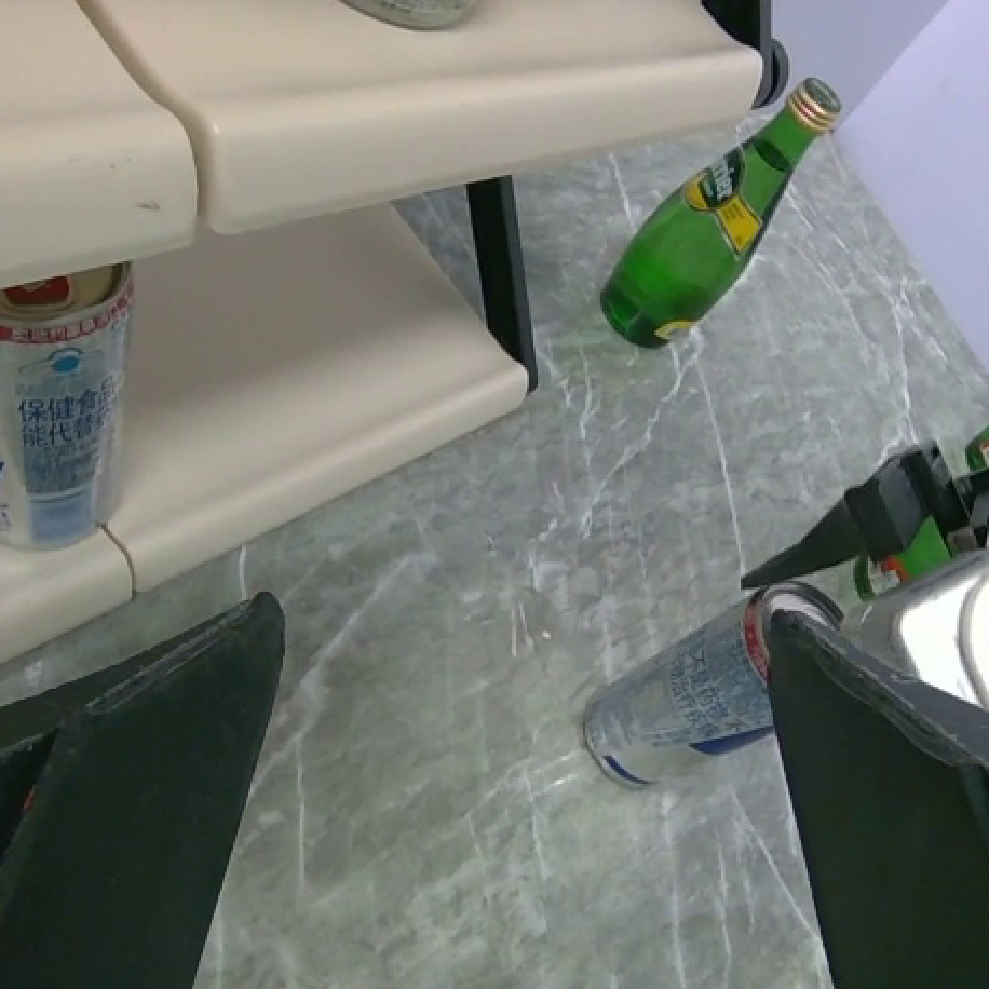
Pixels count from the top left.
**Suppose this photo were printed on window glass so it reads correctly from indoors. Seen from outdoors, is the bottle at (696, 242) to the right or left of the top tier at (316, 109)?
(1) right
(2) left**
2

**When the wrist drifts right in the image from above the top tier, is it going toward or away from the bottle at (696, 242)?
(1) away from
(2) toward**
2

